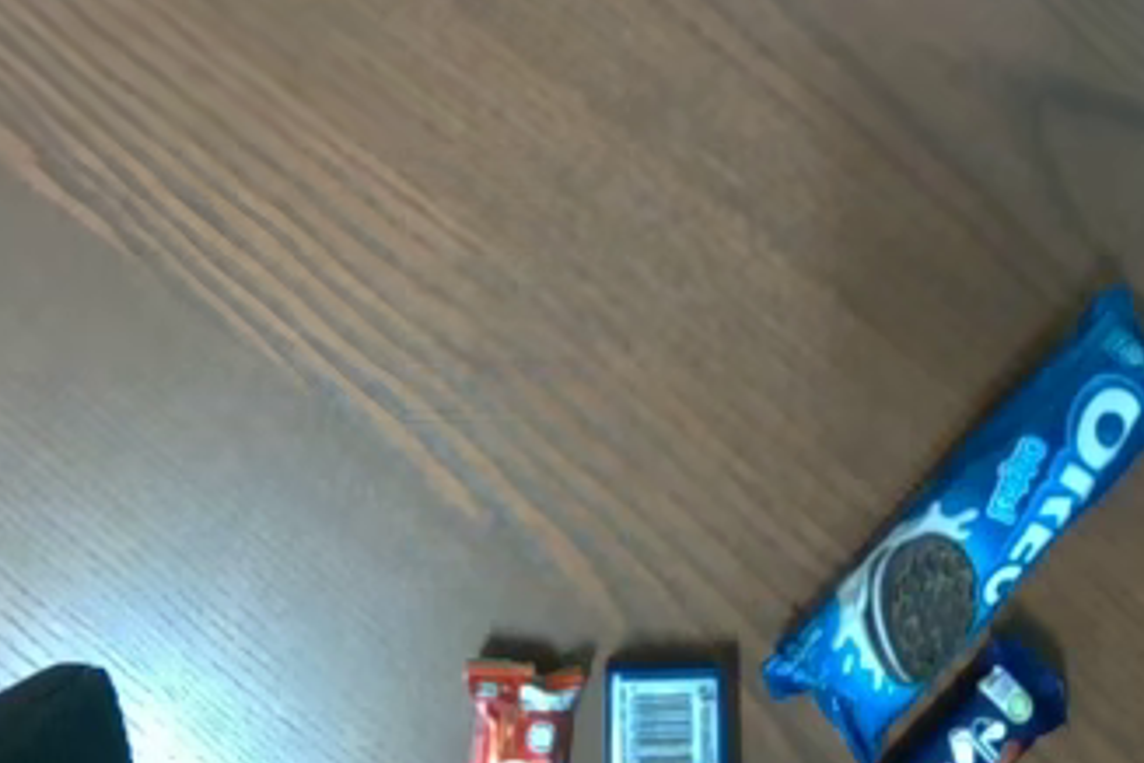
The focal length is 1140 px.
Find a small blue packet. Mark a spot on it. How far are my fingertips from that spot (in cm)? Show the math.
Where the fingertips would meet: at (625, 728), depth ≈ 9.5 cm
Small blue packet: at (1044, 453), depth ≈ 38.0 cm
Forward = object depth − fingertip depth = 38.0 − 9.5 = 28.5 cm
Right of the fingertips ≈ 13.7 cm
Down from the fingertips ≈ 0.9 cm
Total distance = √(forward² + right² + down²) = √(28.5² + 13.7² + 0.9²) = 31.6 cm
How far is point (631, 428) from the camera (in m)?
0.407
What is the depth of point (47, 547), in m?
0.379
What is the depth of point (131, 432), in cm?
38.8
